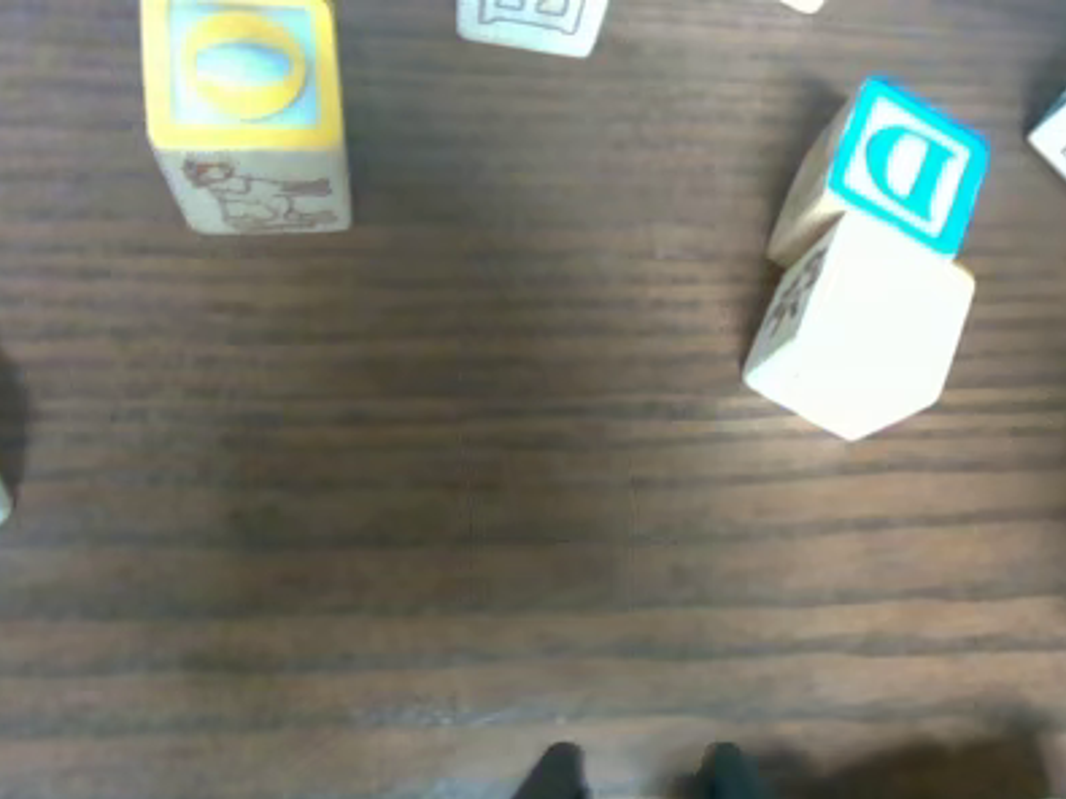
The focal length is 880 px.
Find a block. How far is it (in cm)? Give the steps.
Pixel: (241, 66)
Edge pixels: (149, 120), (340, 110)
Apparent size = √((340 − 149)² + (120 − 110)²) = 191 px
Real size ≈ 2.9 cm
Distance = focal length × real size ÷ apparent size = 880 × 2.9 ÷ 191 = 13.4 cm
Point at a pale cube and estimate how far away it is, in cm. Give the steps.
Pixel: (854, 349)
Edge pixels: (818, 422), (908, 241)
Apparent size = √((908 − 818)² + (422 − 241)²) = 202 px
Real size ≈ 4.0 cm
Distance = focal length × real size ÷ apparent size = 880 × 4.0 ÷ 202 = 17.4 cm
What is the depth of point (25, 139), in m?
0.159
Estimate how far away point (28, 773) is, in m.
0.141
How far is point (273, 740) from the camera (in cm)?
15.2
